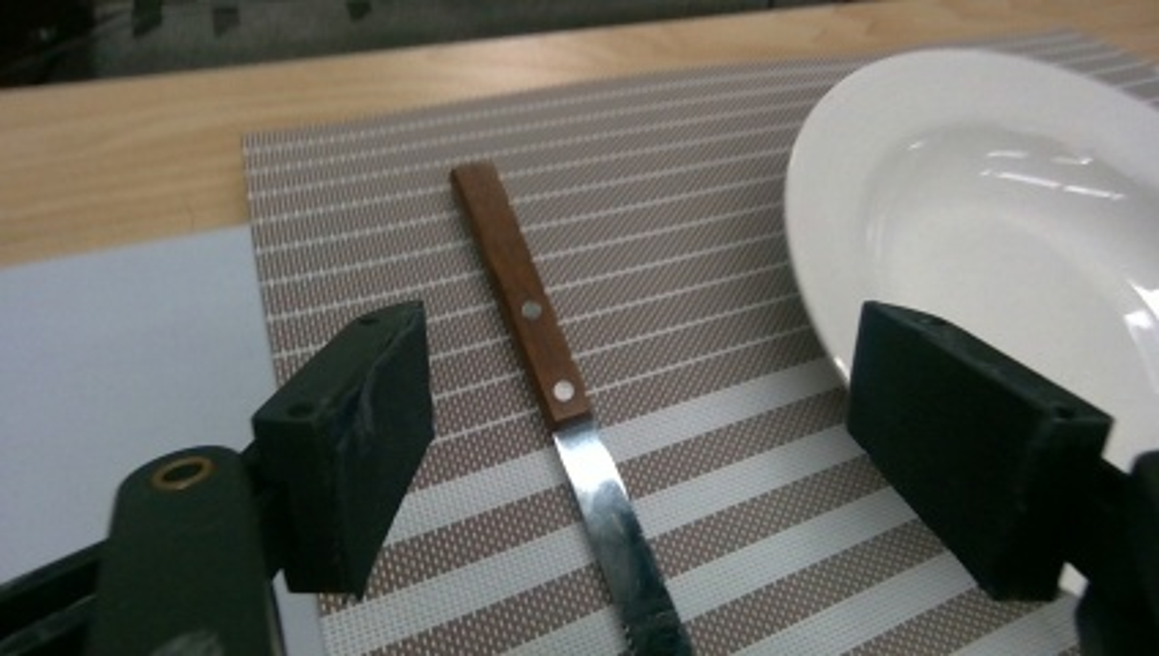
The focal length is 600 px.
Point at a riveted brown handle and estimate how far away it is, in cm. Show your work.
Location: (526, 304)
Edge pixels: (497, 302), (543, 284)
Size in the image = sqrt((543 - 497)**2 + (302 - 284)**2) = 49 px
Real size ~ 1.5 cm
Distance from the camera = focal length * real size / size in the image = 600 * 1.5 / 49 = 18.4 cm
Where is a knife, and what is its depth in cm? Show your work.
Location: (649, 619)
Edge pixels: (546, 421), (589, 403)
Size in the image = sqrt((589 - 546)**2 + (421 - 403)**2) = 47 px
Real size ~ 1.3 cm
Distance from the camera = focal length * real size / size in the image = 600 * 1.3 / 47 = 16.6 cm
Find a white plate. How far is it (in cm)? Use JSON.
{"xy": [971, 187], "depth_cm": 23.5}
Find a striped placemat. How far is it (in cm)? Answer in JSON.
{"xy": [641, 159], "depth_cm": 23.6}
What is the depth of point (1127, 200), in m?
0.231
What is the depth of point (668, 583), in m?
0.160
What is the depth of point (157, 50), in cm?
98.0
